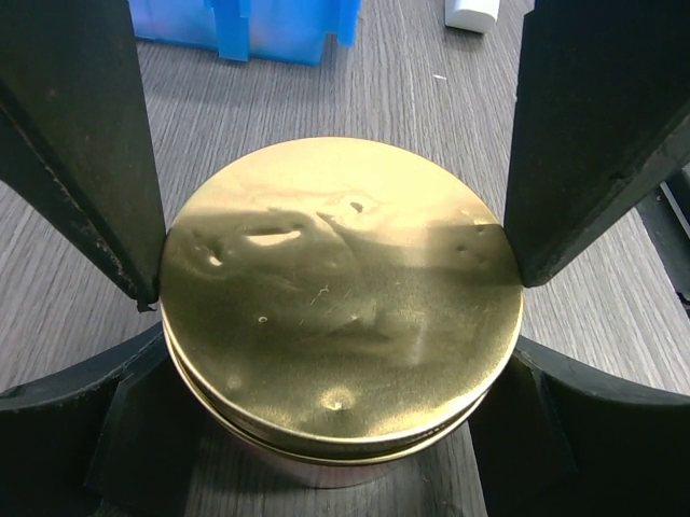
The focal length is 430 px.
Query: From where this photo was taken, how far away is the blue bin at [266, 29], in centimetres? Tell me briefly.
Result: Roughly 23.0 centimetres from the viewpoint.
Query: Distance from the end of the fingers to the gold tin at [341, 288], please. Use centimetres. Answer in a sentence.
Result: I'd put it at 6.2 centimetres.
Query: Does reaching the blue bin at [266, 29] mean moving the hand left or right? Tell me briefly.
Result: Going by the photo, left.
